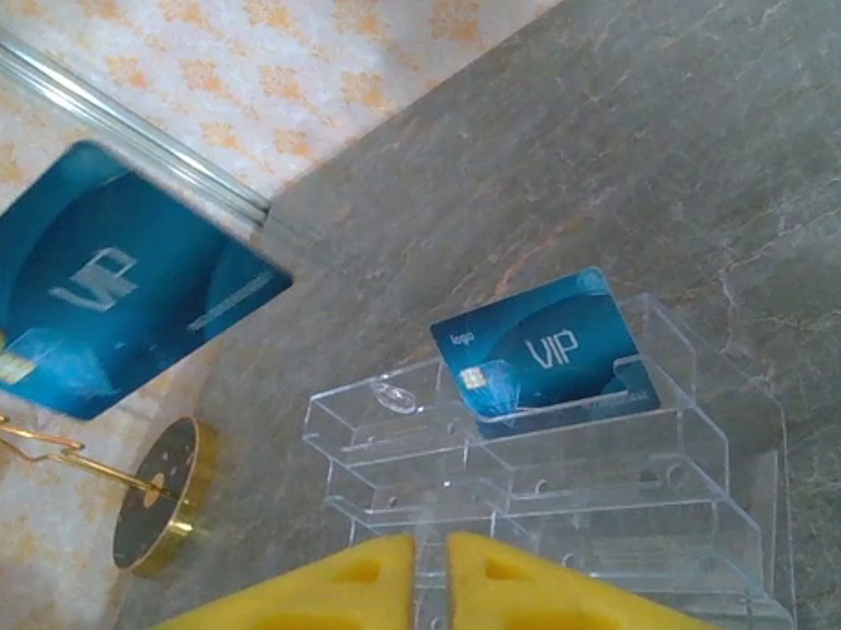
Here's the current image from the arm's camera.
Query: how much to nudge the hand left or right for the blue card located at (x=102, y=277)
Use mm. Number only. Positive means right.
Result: -72
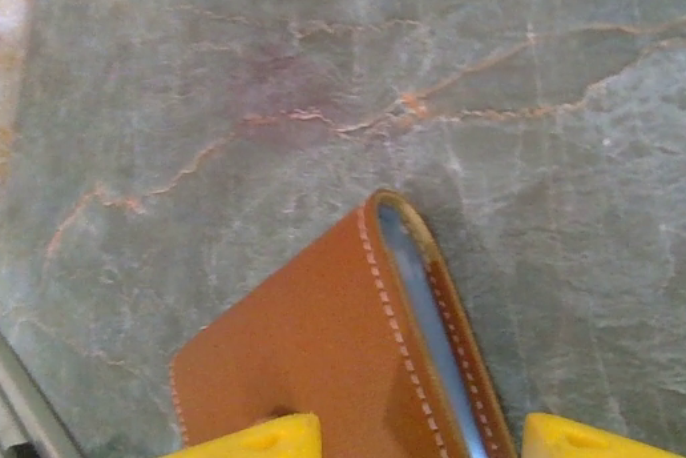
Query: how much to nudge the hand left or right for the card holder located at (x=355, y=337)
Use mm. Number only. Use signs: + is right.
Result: -15
